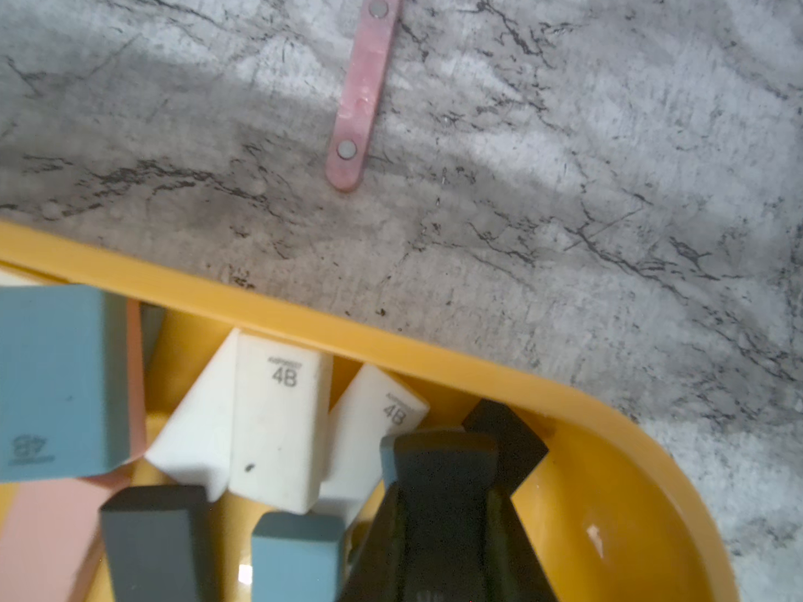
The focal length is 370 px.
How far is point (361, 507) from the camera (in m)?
0.113
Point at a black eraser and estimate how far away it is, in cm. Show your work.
Position in the image: (494, 420)
Edge pixels: (470, 412), (530, 472)
Size in the image = √((530 − 470)² + (472 − 412)²) = 85 px
Real size ≈ 2.5 cm
Distance = focal length × real size / size in the image = 370 × 2.5 / 85 = 10.9 cm
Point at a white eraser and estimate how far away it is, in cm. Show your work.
Position in the image: (282, 375)
Edge pixels: (233, 420), (325, 427)
Size in the image = √((325 − 233)² + (427 − 420)²) = 92 px
Real size ≈ 2.5 cm
Distance = focal length × real size / size in the image = 370 × 2.5 / 92 = 10.1 cm
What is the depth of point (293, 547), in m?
0.105
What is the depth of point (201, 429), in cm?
10.8
